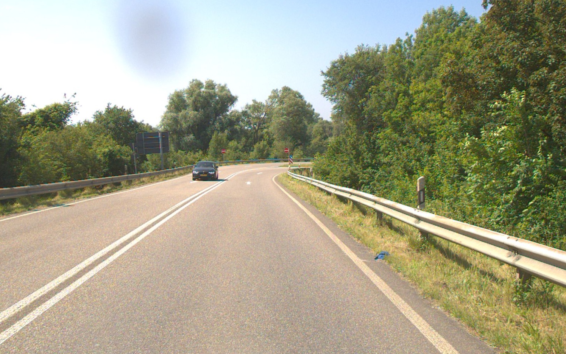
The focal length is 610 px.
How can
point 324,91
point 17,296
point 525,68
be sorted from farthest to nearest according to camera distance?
point 324,91 > point 525,68 > point 17,296

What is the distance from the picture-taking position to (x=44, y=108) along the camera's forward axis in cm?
4722

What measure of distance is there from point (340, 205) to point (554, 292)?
12.2 metres

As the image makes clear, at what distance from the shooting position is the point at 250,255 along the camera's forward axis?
992cm

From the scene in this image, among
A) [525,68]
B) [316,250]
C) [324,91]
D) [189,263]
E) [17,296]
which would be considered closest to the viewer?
[17,296]

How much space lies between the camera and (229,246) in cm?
1086

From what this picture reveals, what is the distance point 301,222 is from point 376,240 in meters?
4.13

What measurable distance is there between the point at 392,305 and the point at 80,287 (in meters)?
3.68

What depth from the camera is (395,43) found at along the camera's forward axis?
59.0 metres

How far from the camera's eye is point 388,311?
6.40 m

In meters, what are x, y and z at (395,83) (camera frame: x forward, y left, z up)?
(55.61, -10.22, 8.05)

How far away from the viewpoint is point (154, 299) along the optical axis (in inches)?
269

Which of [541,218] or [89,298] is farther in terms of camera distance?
[541,218]

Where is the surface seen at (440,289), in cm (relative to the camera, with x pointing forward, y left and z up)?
(708, -180, -123)

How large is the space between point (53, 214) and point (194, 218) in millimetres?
4219

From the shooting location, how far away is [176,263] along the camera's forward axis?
9202 mm

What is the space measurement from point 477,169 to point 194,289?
10096 millimetres

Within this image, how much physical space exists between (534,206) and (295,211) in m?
6.80

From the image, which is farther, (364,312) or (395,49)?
(395,49)

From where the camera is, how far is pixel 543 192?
15.0m

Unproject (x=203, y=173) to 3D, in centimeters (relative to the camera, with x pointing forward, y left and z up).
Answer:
(4684, 614, 24)

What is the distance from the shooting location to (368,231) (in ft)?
41.0
